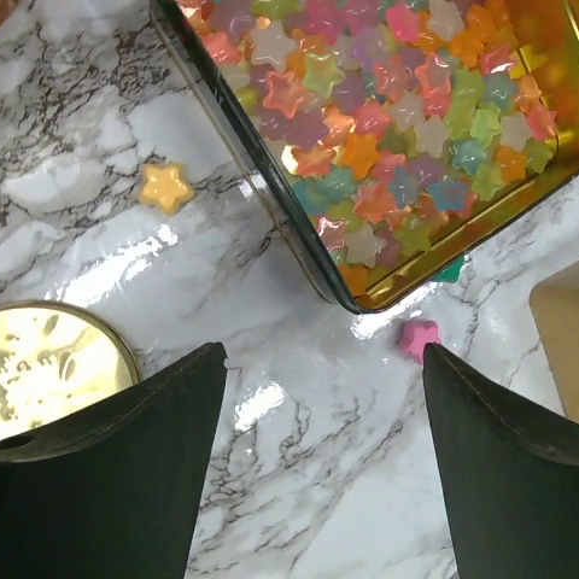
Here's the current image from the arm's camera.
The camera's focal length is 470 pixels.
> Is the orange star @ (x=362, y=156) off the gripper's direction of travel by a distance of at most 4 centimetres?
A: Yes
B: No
A
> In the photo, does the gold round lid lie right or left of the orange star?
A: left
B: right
A
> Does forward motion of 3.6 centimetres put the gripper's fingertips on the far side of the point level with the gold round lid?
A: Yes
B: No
A
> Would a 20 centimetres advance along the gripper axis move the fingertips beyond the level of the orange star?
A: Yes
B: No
A
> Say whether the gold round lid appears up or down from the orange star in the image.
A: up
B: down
B
